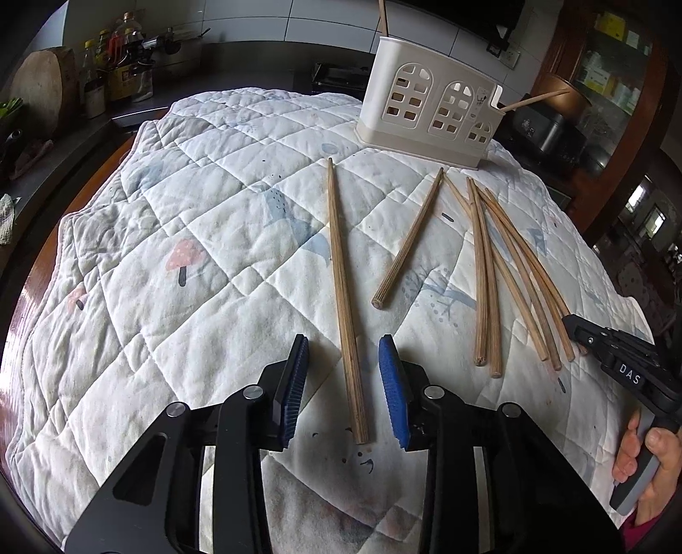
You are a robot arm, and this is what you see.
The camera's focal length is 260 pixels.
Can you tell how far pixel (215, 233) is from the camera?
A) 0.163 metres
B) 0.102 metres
A)

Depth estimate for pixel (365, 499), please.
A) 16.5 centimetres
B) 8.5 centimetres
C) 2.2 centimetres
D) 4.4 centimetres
B)

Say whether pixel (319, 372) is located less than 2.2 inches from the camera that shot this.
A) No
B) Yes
A)

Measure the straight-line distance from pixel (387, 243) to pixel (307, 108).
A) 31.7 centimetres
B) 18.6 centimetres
A)

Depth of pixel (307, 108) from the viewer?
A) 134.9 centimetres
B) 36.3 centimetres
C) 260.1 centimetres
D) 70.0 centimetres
B)

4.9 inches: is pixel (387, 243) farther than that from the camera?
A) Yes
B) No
A)

